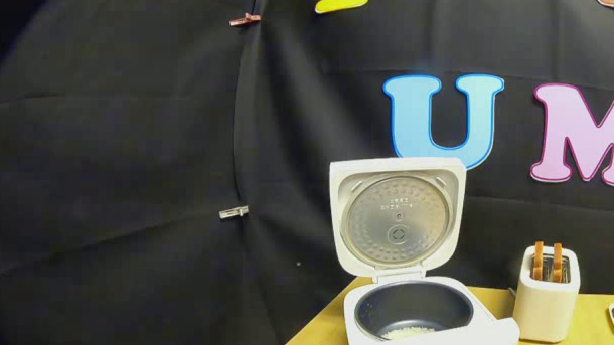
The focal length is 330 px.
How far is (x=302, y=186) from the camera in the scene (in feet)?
3.447

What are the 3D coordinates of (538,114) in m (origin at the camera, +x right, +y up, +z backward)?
(0.575, 0.200, -0.668)

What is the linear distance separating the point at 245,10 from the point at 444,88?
0.813 meters

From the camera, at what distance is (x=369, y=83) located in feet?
2.964

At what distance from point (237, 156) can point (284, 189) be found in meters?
0.211

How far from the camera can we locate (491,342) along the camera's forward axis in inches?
11.70

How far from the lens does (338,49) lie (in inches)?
37.07

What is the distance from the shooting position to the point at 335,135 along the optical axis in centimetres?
96.6

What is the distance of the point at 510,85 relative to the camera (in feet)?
2.302

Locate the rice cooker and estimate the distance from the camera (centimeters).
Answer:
(432, 343), 33.3 centimeters

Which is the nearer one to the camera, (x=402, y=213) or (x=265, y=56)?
(x=402, y=213)

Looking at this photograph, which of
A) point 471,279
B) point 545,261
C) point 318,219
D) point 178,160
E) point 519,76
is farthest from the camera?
point 318,219

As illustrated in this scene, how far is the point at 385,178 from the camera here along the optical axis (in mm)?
517

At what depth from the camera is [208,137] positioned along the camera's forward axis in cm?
100.2

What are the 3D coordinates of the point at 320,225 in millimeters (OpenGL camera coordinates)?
(41, -194, -1038)

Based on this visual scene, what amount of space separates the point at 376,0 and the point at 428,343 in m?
1.019

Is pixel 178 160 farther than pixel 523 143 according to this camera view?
Yes

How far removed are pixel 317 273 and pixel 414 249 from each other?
0.564 metres
